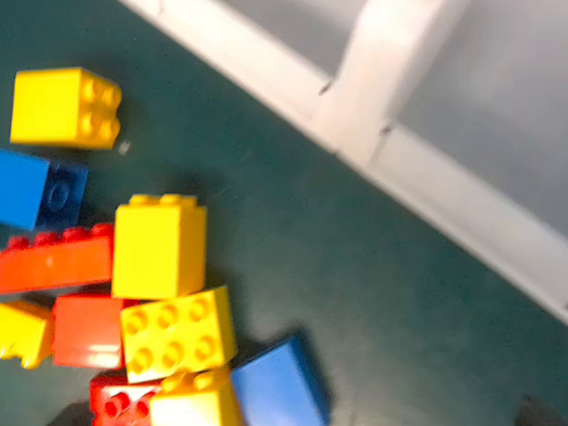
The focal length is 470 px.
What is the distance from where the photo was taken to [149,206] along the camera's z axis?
0.767 feet

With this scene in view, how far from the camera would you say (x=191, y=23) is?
0.22m

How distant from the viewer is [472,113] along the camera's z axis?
0.23 metres

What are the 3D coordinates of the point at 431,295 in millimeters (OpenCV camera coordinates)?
(71, 36, 229)

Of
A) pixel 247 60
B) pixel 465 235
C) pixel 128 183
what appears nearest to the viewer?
pixel 465 235

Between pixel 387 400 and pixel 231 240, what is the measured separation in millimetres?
107

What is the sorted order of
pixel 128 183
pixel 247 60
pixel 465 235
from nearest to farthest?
pixel 465 235, pixel 247 60, pixel 128 183

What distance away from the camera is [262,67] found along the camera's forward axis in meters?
0.21

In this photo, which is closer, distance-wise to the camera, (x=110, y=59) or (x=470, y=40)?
(x=470, y=40)

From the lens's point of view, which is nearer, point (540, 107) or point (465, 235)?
point (465, 235)

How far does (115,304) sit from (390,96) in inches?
6.68

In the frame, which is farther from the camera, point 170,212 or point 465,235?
point 170,212

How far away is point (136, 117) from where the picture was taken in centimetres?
27.0

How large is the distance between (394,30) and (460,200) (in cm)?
6.9

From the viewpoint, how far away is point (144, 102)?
10.62 inches

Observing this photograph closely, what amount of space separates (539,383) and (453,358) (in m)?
0.04

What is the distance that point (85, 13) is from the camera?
0.28 metres

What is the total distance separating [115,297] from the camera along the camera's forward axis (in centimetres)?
23.4

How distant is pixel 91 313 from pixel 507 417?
0.21 m

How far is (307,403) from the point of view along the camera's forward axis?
0.23 metres

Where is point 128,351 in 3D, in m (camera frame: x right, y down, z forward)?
(-0.078, 0.064, 0.243)

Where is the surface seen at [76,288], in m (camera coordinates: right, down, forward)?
(-0.116, 0.038, 0.266)

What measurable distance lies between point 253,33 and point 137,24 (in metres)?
0.10
